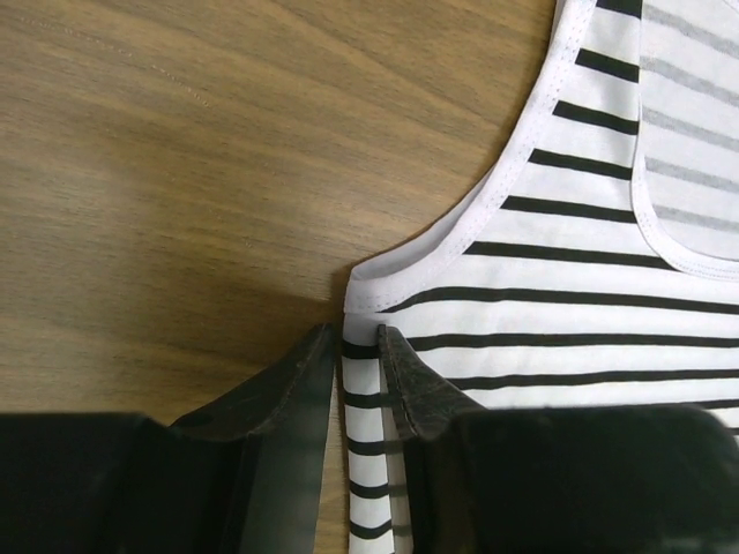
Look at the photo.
Determine whether the surface at x=325, y=351 or the surface at x=512, y=130 is closer to the camera.
Answer: surface at x=325, y=351
Determine whether the surface at x=350, y=154 or the surface at x=601, y=181 is closer to the camera.
Answer: surface at x=350, y=154
Determine whether the surface at x=129, y=81 or the surface at x=586, y=62 is closer to the camera.
Answer: surface at x=129, y=81
what depth is the surface at x=519, y=181 at
Use centimeters. Just the number.
Answer: 16.7
Can you estimate how far the surface at x=325, y=351 is from the surface at x=519, y=181? Use centimeters. Just the number.
Answer: 9.7
Let me check the distance from the surface at x=350, y=154 to the surface at x=129, y=81. Use centimeters. Just the number.
Answer: 6.4
I need the actual distance from the surface at x=586, y=62 to the surface at x=512, y=130, not the on-screen one. Use centimeters. Just the number.
Answer: 3.7
